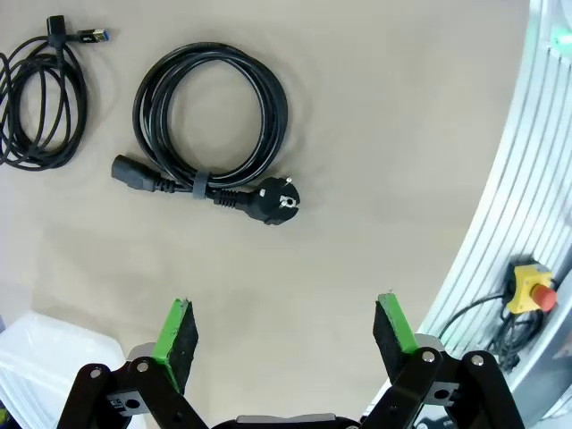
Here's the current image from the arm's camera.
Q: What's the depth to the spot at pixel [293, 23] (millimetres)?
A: 223 mm.
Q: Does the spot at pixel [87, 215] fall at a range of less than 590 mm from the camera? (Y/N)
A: Y.
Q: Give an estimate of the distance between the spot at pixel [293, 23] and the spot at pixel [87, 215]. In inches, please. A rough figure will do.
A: 11 in.
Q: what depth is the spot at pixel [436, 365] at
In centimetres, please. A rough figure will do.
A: 9 cm.
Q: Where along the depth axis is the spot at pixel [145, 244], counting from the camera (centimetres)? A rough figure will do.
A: 30 cm.
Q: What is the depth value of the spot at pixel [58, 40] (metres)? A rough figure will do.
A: 0.20 m.
